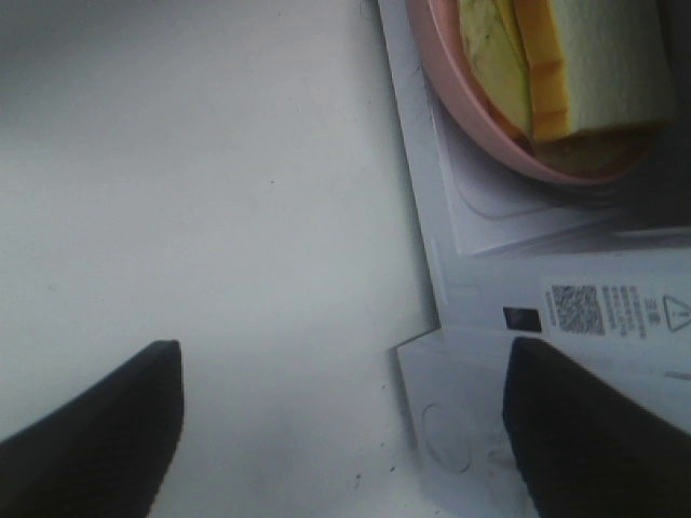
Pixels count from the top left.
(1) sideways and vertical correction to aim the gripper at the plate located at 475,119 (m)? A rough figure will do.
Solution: 0.07 m to the right, then 0.03 m up
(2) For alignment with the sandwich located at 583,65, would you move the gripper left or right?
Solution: right
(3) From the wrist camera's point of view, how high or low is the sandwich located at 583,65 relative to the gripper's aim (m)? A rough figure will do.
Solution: 0.06 m up
